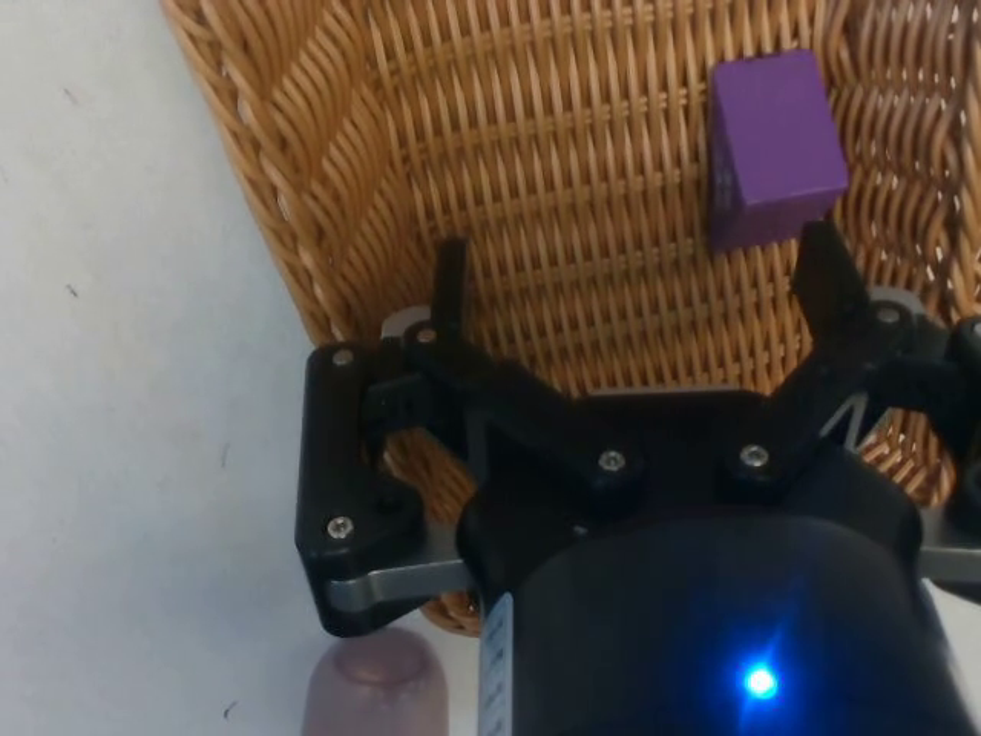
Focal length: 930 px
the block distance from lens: 10.7 inches
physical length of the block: 2.3 inches
